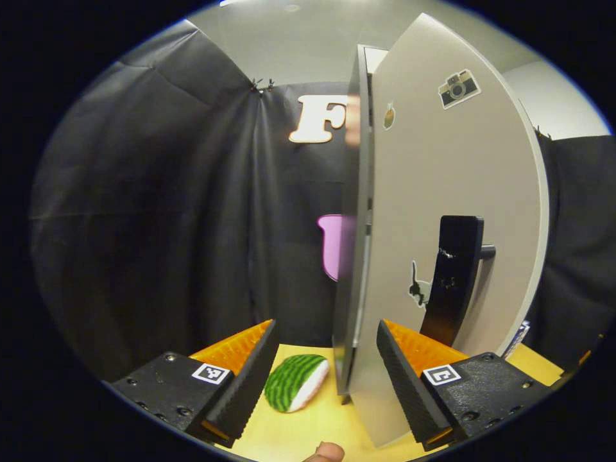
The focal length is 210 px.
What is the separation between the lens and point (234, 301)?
0.73 metres

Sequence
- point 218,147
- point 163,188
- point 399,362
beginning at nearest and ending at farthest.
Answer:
point 399,362, point 163,188, point 218,147

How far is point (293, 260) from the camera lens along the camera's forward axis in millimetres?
814

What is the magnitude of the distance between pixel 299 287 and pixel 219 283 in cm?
32.5

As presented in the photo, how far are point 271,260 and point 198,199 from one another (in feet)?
1.32

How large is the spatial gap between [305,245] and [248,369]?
730mm

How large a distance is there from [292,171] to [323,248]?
1.216 feet

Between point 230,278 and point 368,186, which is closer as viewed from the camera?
point 368,186

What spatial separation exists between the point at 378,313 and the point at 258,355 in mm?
213

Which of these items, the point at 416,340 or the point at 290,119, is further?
the point at 290,119

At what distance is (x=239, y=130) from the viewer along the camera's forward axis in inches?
28.23

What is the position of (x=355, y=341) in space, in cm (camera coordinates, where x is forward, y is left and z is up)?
(31.3, -8.0, -22.6)

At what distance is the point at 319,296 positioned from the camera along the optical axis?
2.658ft

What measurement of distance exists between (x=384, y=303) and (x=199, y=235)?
1.896 feet

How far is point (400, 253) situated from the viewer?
216 mm

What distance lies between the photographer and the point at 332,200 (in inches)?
30.54

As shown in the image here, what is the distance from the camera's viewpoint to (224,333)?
661mm

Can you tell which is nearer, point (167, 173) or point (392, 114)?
point (392, 114)

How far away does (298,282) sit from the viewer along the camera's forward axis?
81.7 cm

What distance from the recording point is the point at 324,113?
0.74 meters

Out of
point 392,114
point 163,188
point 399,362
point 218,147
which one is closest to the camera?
point 399,362

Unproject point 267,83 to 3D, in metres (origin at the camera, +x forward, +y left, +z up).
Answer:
(0.785, 0.236, 0.862)

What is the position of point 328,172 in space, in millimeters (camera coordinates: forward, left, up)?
(769, -78, 261)
